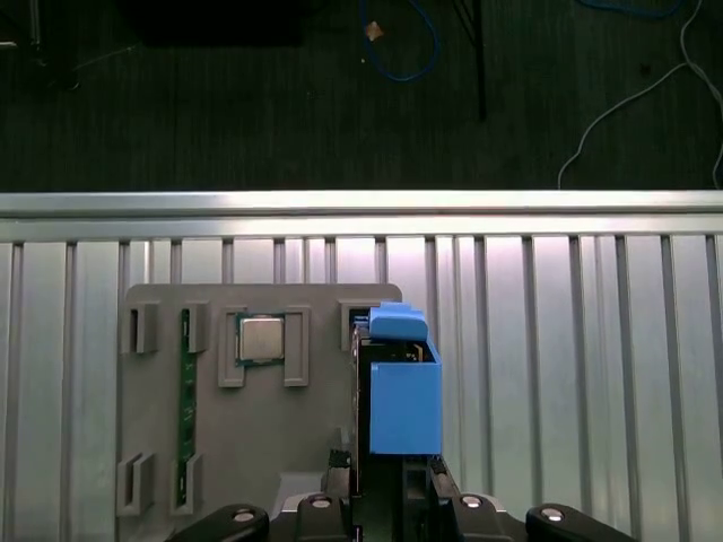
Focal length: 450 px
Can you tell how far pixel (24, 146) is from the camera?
~1141 mm
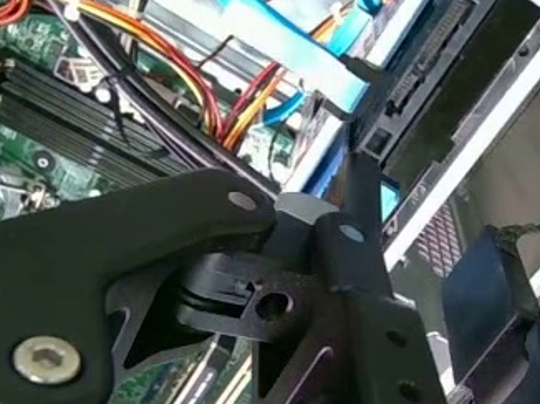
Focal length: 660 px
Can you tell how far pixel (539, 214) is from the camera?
~262 mm
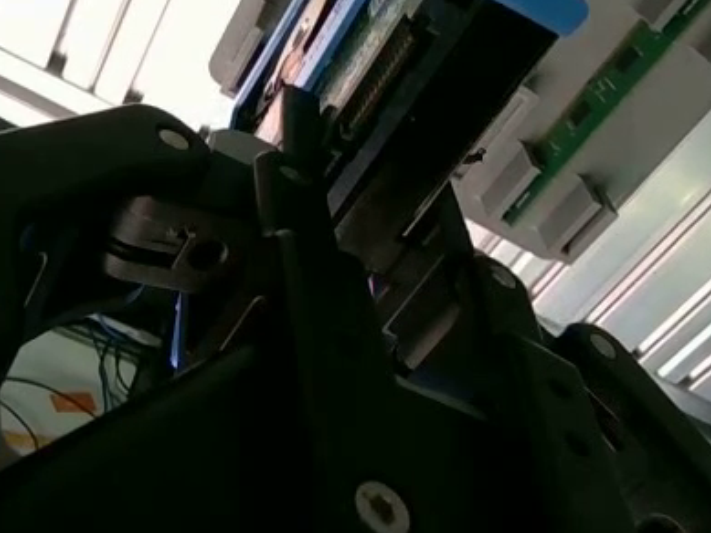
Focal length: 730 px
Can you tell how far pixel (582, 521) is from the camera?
~79 mm
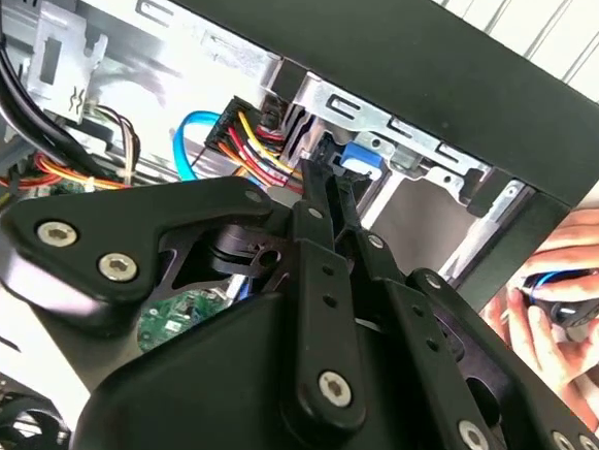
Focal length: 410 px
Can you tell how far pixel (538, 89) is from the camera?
~141 mm
